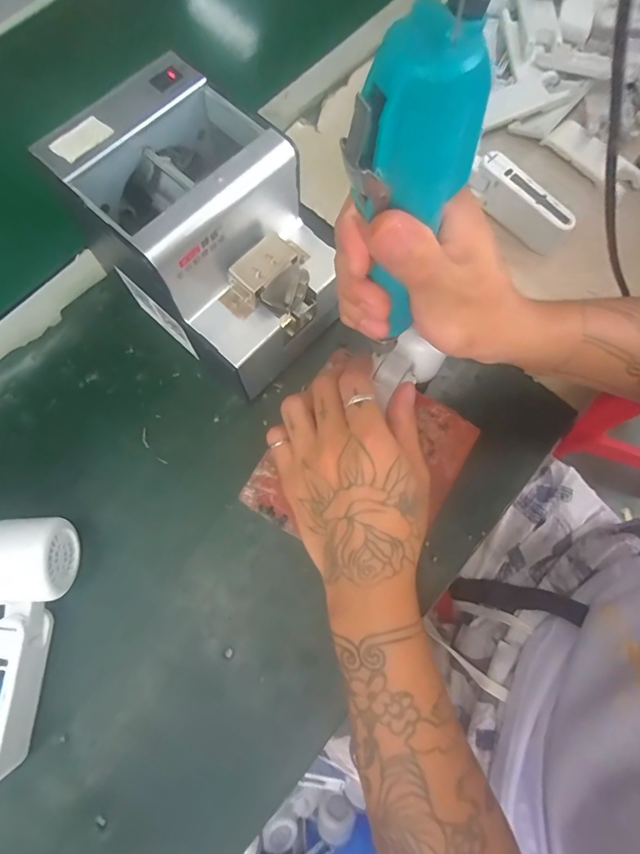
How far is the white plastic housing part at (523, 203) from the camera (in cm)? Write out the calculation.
Edges: (473, 165), (563, 241)
Physical size ≈ 11.1 cm
Size in pixels = sqrt((563 - 473)^2 + (241 - 165)^2) = 118 px
Focal length ≈ 450 px
Depth = focal length * physical size / size in pixels = 450 * 11.1 / 118 = 42.3 cm
